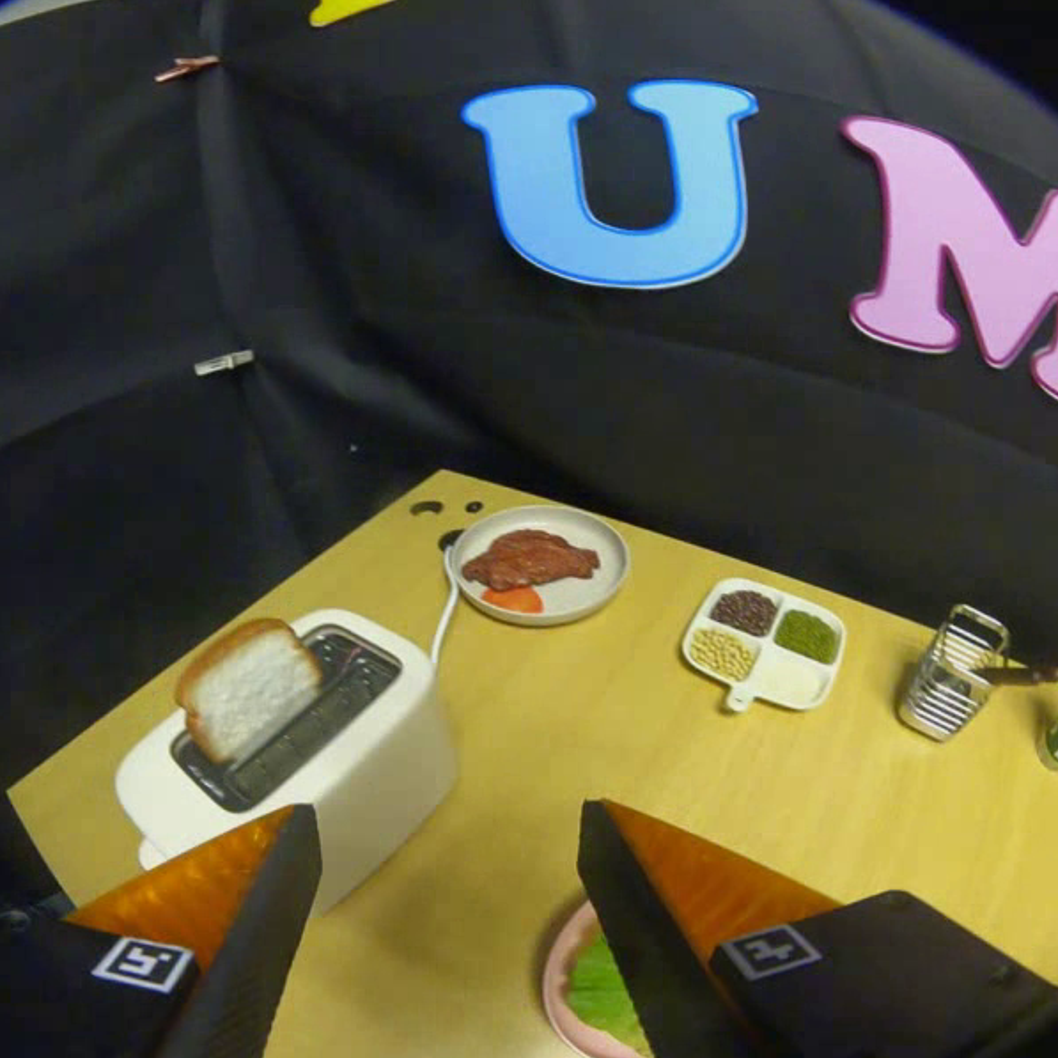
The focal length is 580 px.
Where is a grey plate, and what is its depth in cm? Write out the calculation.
Pixel: (587, 591)
Edge pixels: (445, 566), (628, 566)
Apparent size = 628 - 445 = 183 px
Actual size ≈ 20.6 cm
Depth = focal length × actual size / apparent size = 580 × 20.6 / 183 = 65.3 cm
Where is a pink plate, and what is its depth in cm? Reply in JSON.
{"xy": [559, 1012], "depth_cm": 26.2}
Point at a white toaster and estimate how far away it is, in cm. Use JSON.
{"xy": [365, 757], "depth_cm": 30.3}
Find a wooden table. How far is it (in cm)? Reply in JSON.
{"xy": [897, 812], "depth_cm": 34.2}
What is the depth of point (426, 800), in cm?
39.3
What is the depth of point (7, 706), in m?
0.707
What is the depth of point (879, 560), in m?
0.545
